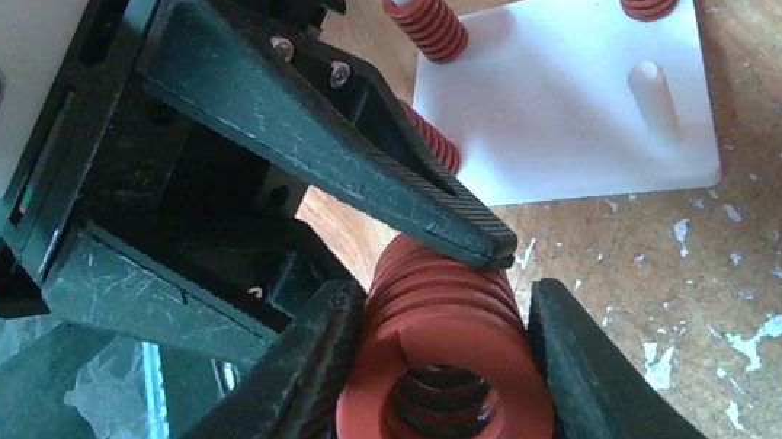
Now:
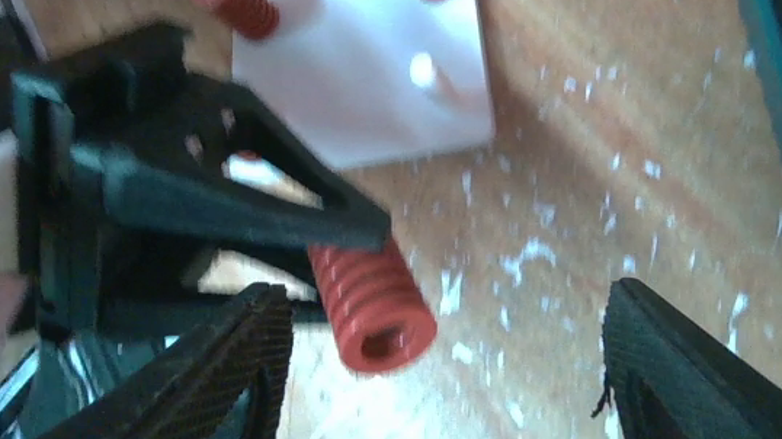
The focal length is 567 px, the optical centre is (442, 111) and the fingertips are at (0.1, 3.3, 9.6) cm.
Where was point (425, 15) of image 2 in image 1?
[634, 34]
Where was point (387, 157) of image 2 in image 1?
[580, 192]
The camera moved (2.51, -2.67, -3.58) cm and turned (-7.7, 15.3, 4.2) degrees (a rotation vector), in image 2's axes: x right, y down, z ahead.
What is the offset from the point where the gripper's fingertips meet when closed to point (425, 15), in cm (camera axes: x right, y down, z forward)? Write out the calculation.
Same point in image 1: (634, 34)
Lens distortion: small
Without the rotation = (634, 34) rotated by (7.7, -15.3, -4.2) degrees = (470, -48)
Parallax in y = -48 − 15 = -63 px
Pixels from centre = -48 − 111 = -159 px
Depth = (focal length × move down − pixels from centre × move ahead) ÷ parallax = (567 × (-2.67) − (-159) × (-3.58)) ÷ (-63) = (-1513.89 − 569.22) ÷ (-63) = -2083.11 ÷ (-63) = 33.1 cm
Right of the camera = (x − centre x) × depth ÷ focal length = (425 − 442) × 33.1 ÷ 567 = -1.0 cm
Down from the camera = (y − centre y) × depth ÷ focal length = (15 − 111) × 33.1 ÷ 567 = -5.6 cm
From the fingertips = (right, down, depth) − fingertips = (-1.0, -5.6, 33.1) − (0.1, 3.3, 9.6) = (-1.1, -8.9, 23.5) cm
If I closed now, would that point be between the fingertips? no
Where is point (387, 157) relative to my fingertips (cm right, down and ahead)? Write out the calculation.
Same point in image 1: (580, 192)
Lens distortion: small
Without the rotation = (580, 192) rotated by (7.7, -15.3, -4.2) degrees = (428, 109)
Parallax in y = 109 − 157 = -48 px
Pixels from centre = 109 − 111 = -2 px
Depth = (focal length × move down − pixels from centre × move ahead) ÷ parallax = (567 × (-2.67) − (-2) × (-3.58)) ÷ (-48) = (-1513.89 − 7.16) ÷ (-48) = -1521.05 ÷ (-48) = 31.7 cm
Right of the camera = (x − centre x) × depth ÷ focal length = (387 − 442) × 31.7 ÷ 567 = -3.1 cm
Down from the camera = (y − centre y) × depth ÷ focal length = (157 − 111) × 31.7 ÷ 567 = 2.6 cm
From the fingertips = (right, down, depth) − fingertips = (-3.1, 2.6, 31.7) − (0.1, 3.3, 9.6) = (-3.2, -0.7, 22.1) cm
If I closed now, would that point be between the fingertips? no
